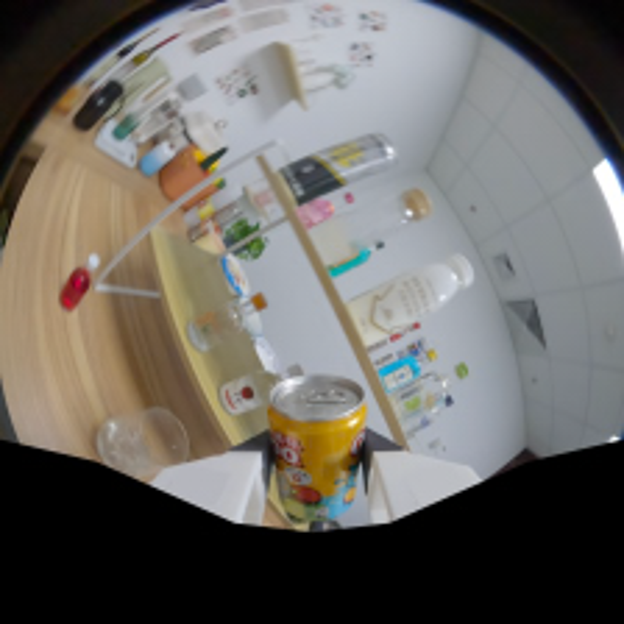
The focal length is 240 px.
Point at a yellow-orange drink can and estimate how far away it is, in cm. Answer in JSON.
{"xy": [318, 444], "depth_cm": 9.0}
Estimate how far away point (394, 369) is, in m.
0.330
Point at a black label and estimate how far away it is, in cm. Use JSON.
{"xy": [335, 168], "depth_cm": 23.7}
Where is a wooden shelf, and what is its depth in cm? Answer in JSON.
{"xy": [313, 243], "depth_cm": 24.1}
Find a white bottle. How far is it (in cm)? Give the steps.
Pixel: (413, 299)
Endpoints: (404, 277), (423, 315)
Size in the image = √((423 - 404)² + (315 - 277)²) = 42 px
Actual size ≈ 4.2 cm
Distance = focal length · actual size / size in the image = 240 · 4.2 / 42 = 24.0 cm
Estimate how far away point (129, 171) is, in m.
0.428
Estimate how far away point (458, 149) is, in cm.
135.2
